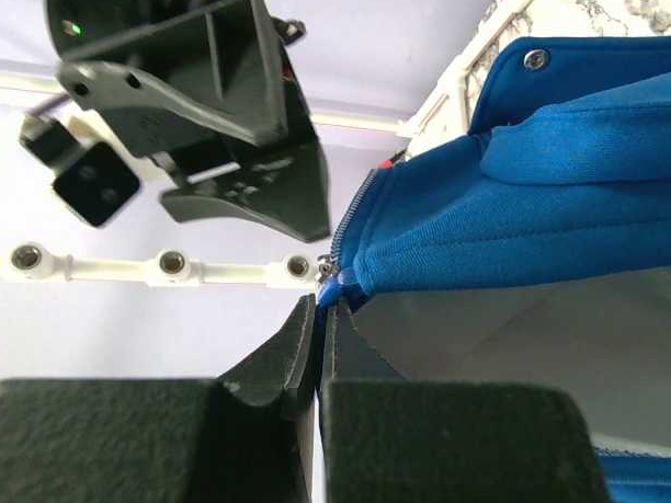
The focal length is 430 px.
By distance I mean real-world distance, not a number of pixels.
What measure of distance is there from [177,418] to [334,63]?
0.865 meters

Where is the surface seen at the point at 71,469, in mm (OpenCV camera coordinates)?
(-19, 16, 31)

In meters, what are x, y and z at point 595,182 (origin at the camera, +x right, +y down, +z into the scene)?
(0.089, -0.024, 0.144)

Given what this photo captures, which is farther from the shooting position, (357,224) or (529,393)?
(357,224)

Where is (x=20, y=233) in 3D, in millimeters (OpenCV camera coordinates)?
(-564, -31, 772)

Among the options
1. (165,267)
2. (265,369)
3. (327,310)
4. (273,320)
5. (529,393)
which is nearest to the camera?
(529,393)

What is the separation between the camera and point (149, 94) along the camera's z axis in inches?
7.39

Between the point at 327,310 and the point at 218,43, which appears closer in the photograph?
the point at 327,310

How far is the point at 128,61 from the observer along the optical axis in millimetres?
193

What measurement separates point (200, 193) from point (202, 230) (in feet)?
2.056

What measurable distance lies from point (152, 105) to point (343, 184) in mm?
797

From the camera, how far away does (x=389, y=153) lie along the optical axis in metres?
1.034

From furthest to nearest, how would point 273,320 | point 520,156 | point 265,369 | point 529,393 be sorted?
1. point 273,320
2. point 520,156
3. point 265,369
4. point 529,393

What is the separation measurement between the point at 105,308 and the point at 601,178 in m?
0.777

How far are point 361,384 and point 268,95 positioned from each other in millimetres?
147

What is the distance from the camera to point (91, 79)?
19.2 cm

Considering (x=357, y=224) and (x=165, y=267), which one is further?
(x=165, y=267)

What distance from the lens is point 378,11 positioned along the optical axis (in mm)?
728

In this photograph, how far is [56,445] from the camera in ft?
0.104

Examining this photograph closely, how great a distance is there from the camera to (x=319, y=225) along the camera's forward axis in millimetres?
197

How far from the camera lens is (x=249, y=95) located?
6.53 inches

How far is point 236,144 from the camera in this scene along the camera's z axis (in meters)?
0.242

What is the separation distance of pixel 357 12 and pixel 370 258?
71.4cm
